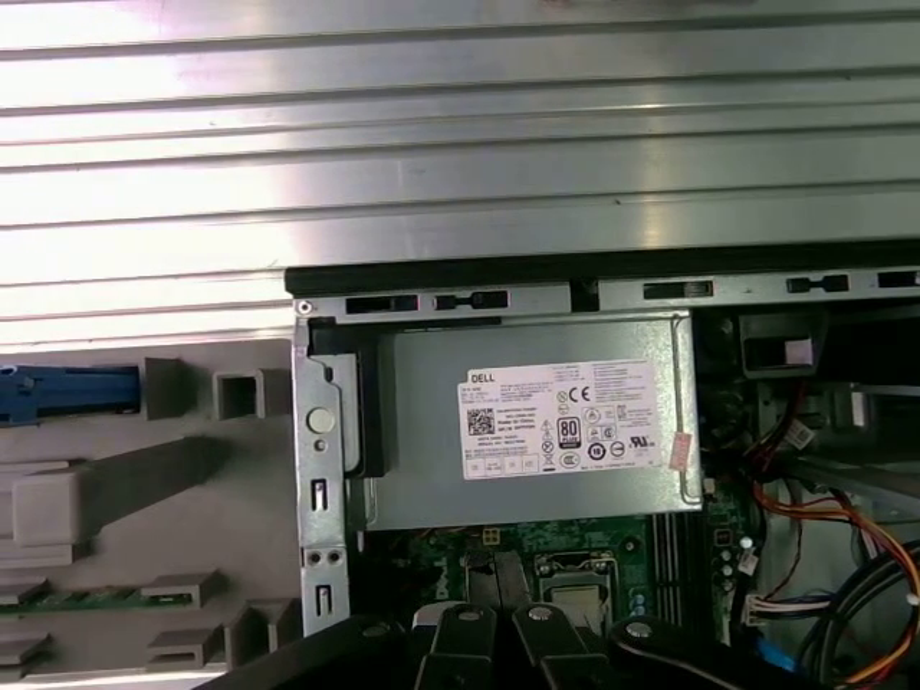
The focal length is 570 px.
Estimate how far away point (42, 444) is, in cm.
36.6
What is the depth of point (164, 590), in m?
0.345
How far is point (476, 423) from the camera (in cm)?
22.0
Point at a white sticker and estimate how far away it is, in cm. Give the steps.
Pixel: (585, 416)
Edge pixels: (460, 425), (656, 411)
Size in the image = √((656 - 460)² + (425 - 411)²) = 196 px
Real size ≈ 7.7 cm
Depth = focal length × real size / size in the image = 570 × 7.7 / 196 = 22.4 cm
